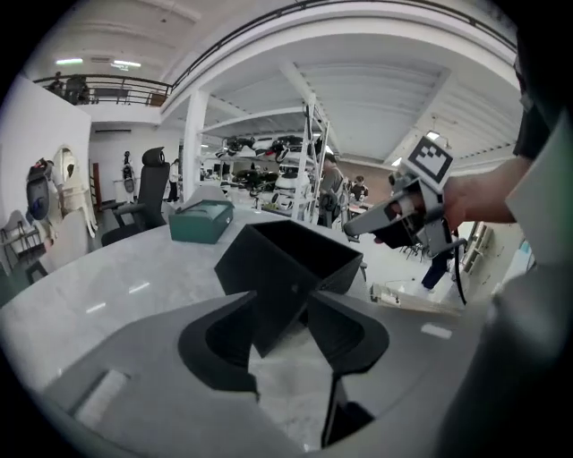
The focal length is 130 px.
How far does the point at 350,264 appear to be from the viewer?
7.35 inches

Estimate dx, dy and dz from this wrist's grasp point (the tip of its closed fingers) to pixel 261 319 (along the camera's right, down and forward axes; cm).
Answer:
(-3.9, 7.1, 4.8)

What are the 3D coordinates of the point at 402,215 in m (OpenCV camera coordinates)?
(0.175, -0.018, 0.165)

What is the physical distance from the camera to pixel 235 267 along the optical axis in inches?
9.31

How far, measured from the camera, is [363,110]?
200.5 cm

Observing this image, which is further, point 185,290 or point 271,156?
point 271,156

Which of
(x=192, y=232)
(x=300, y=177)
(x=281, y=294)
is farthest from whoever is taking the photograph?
(x=300, y=177)

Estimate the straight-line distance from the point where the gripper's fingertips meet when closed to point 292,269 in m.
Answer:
0.065

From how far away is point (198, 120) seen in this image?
67.92 inches

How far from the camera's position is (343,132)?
3404mm

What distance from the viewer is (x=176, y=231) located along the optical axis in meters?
0.339

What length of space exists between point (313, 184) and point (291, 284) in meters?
1.652

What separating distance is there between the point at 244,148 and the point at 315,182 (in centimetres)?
94.3

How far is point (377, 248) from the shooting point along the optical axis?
306.7 centimetres

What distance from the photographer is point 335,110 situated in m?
2.321

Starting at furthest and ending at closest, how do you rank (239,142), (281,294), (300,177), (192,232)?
1. (239,142)
2. (300,177)
3. (192,232)
4. (281,294)

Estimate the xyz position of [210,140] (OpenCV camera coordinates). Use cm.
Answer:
(-337.9, -391.1, 508.2)

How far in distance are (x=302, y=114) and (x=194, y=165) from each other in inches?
78.41

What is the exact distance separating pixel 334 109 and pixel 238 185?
8.934ft

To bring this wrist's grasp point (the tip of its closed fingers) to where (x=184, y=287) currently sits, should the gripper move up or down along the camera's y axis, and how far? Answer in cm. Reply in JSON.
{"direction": "down", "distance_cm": 6.2}

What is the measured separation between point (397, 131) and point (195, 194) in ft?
13.988

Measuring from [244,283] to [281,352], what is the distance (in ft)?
0.382

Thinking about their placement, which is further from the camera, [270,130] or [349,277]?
[270,130]

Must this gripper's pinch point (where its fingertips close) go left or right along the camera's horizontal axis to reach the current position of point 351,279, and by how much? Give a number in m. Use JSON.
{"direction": "right", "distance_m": 0.117}

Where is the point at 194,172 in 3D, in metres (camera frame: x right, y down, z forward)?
(-1.606, -0.972, 2.046)

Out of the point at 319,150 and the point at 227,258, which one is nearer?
the point at 227,258

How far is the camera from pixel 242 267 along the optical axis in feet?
0.746
